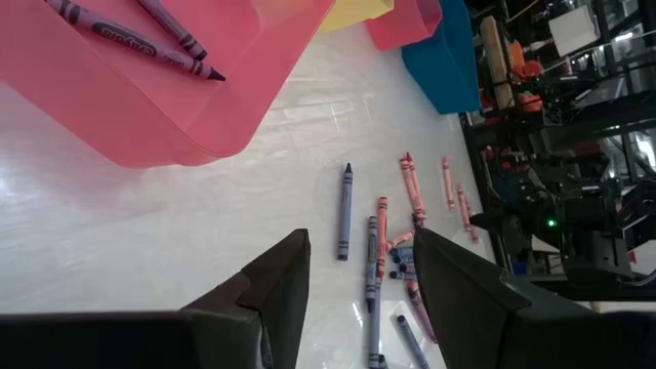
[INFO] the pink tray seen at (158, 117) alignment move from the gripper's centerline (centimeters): 7 to the left / 4 up
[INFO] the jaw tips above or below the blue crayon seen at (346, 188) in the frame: below
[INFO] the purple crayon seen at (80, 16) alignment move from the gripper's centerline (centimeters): 12 to the left / 8 up
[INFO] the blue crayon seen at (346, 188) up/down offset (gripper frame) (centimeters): 5 down
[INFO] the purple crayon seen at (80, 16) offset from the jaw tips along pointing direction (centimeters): 7
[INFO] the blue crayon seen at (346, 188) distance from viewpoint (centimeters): 31
